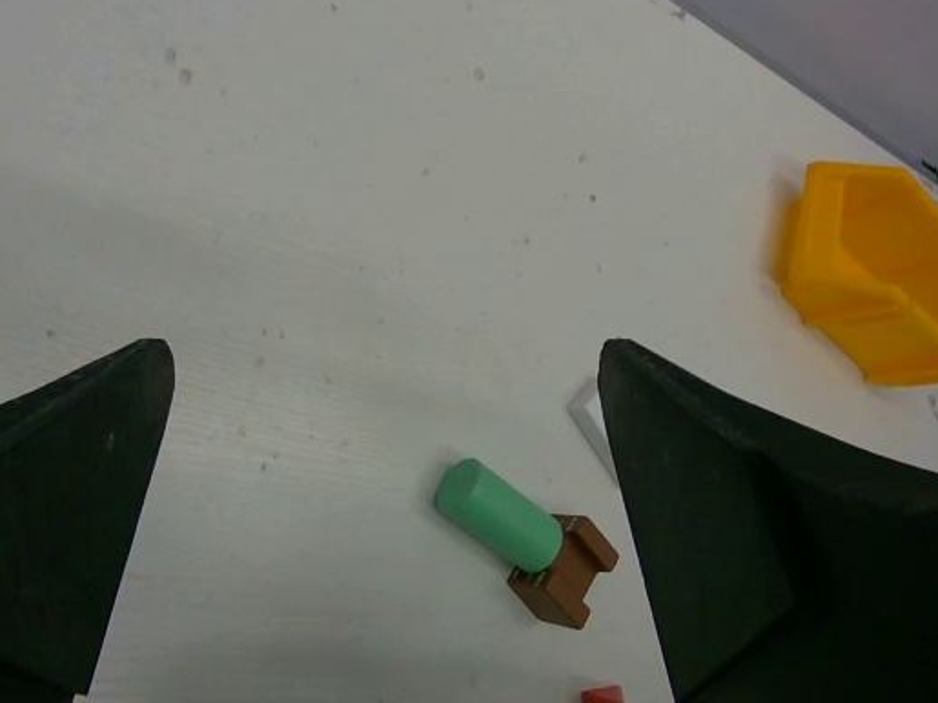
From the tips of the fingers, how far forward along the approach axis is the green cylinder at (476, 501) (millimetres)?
56 millimetres in the pointing direction.
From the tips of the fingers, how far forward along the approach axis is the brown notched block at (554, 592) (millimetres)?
27 millimetres in the pointing direction.
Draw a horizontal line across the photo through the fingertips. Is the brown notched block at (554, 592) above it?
No.
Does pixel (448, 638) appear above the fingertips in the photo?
No.
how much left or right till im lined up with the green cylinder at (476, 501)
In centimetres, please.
Best guess: 4 centimetres to the right.
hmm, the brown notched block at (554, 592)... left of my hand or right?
The brown notched block at (554, 592)? right.
